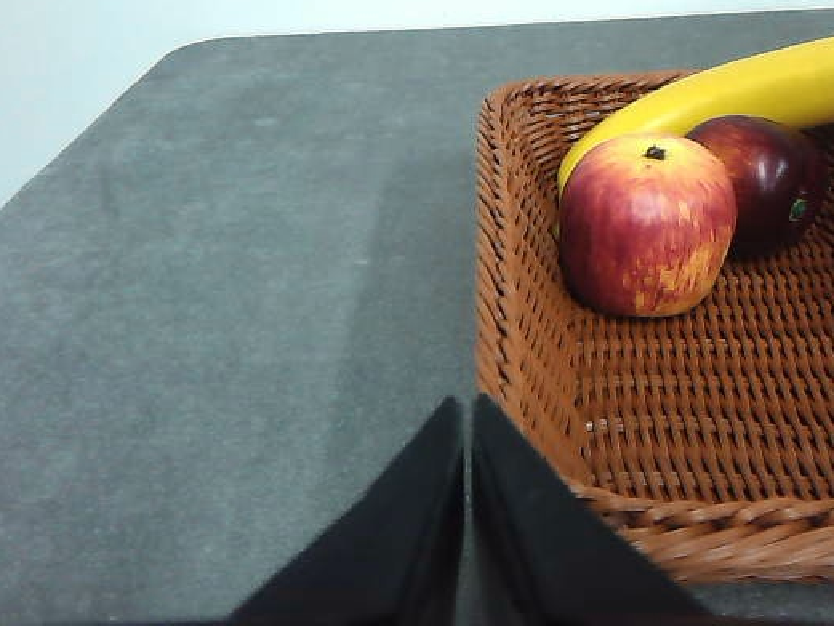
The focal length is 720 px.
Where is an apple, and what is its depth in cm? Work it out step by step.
Location: (645, 202)
Edges: (647, 135), (647, 316)
Span in pixels = 316 − 135 = 181 px
Physical span ≈ 7.3 cm
Distance = focal length × physical span / span in pixels = 720 × 7.3 / 181 = 29.0 cm
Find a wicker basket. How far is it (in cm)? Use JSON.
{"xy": [770, 433], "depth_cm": 25.7}
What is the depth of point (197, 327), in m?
0.334
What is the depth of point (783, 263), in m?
0.340
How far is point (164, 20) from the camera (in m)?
0.690
